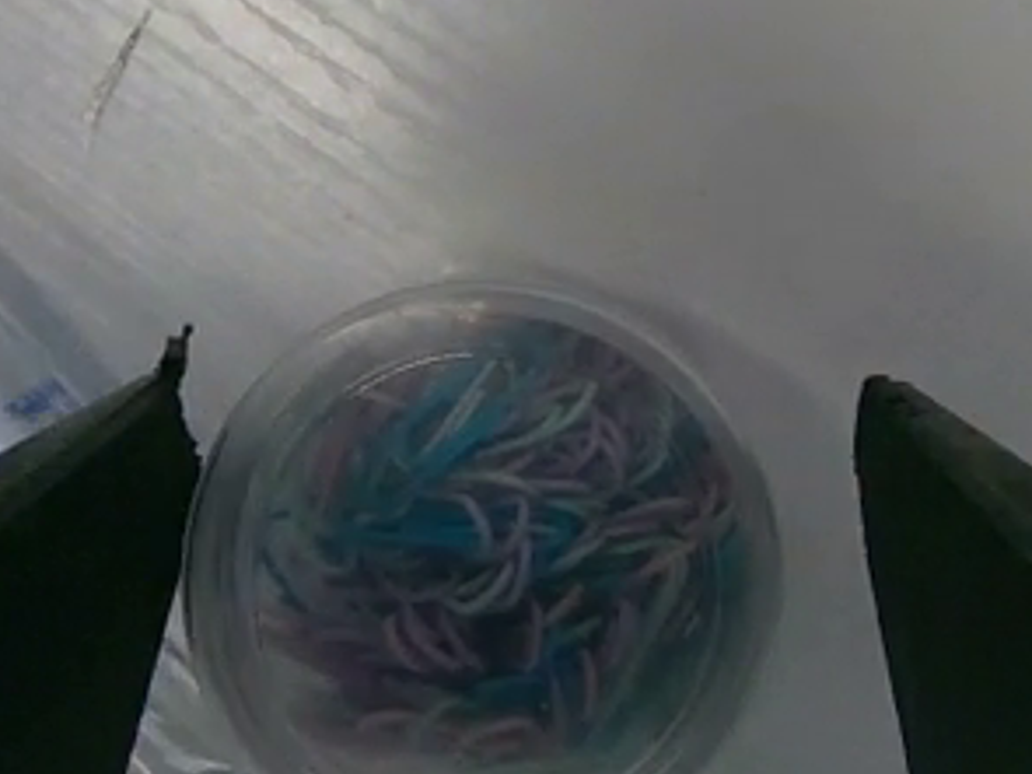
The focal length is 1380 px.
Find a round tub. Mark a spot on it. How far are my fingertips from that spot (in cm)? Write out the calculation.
Where the fingertips would meet: at (519, 412), depth ≈ 14.9 cm
Round tub: at (484, 572), depth ≈ 13.5 cm
Ahead = object depth - fingertip depth = 13.5 - 14.9 = -1.4 cm
Right of the fingertips ≈ -0.3 cm
Down from the fingertips ≈ 1.4 cm
Distance = √(ahead² + right² + down²) = √((-1.4)² + (-0.3)² + 1.4²) = 2.0 cm
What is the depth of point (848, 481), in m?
0.184
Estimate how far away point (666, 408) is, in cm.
14.2
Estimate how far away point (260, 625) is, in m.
0.136
